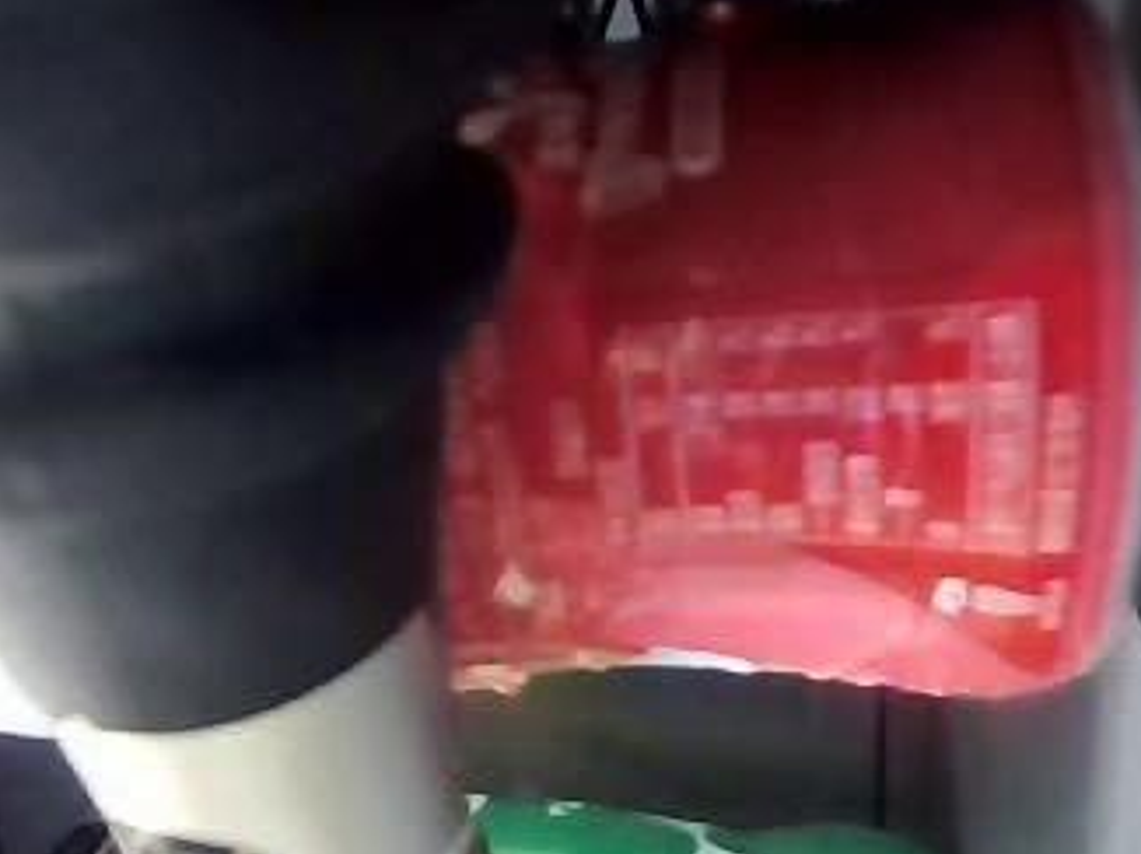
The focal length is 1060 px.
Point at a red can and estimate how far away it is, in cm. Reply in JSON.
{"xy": [810, 383], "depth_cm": 8.0}
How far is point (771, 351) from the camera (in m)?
0.081
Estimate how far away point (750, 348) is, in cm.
8.1
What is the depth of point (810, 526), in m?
0.083
